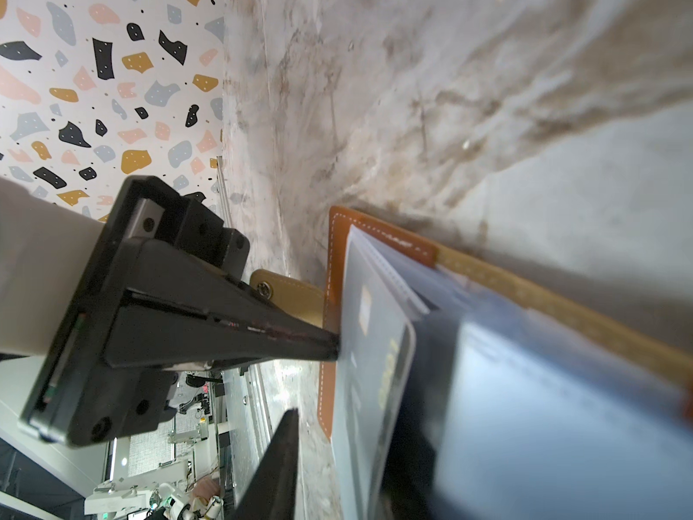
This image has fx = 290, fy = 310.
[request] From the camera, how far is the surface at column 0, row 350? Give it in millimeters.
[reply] The surface at column 0, row 350 sits about 84 millimeters away.
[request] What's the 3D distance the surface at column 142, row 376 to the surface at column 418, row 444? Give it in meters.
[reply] Looks like 0.116 meters.
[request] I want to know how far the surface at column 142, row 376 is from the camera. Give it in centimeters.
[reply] The depth is 11.9 centimeters.
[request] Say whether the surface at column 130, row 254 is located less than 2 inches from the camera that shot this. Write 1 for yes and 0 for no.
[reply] 0
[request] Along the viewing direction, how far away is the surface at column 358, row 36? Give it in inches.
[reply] Looks like 4.0 inches.
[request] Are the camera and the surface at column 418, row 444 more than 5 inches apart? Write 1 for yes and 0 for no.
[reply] 0
